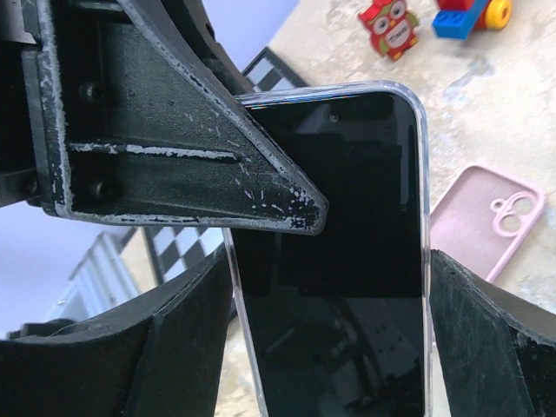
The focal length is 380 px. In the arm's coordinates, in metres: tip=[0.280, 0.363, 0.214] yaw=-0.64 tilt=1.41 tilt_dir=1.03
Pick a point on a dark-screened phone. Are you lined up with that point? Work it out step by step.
Dark-screened phone: pixel (334, 261)
Spot straight below the gripper: (330, 280)
Error right in the image ≈ 0.011 m
Error up in the image ≈ 0.001 m
Image right, in the arm's axes = (cos(yaw), sin(yaw)) = (cos(-0.64), sin(-0.64)) = (0.802, -0.597)
Image up, in the arm's axes = (-sin(yaw), cos(yaw)) = (0.597, 0.802)
Move = error right · image right + error up · image up = 0.011 · (0.802, -0.597) + 0.001 · (0.597, 0.802) = (0.009, -0.006) m
Goal = tip + move = (0.280, 0.363) + (0.009, -0.006) = (0.289, 0.357) m
Distance to move = √(0.009² + (-0.006)²) = 0.011 m
Lined up (within 0.02 m)? 0.011 < 0.02, so yes
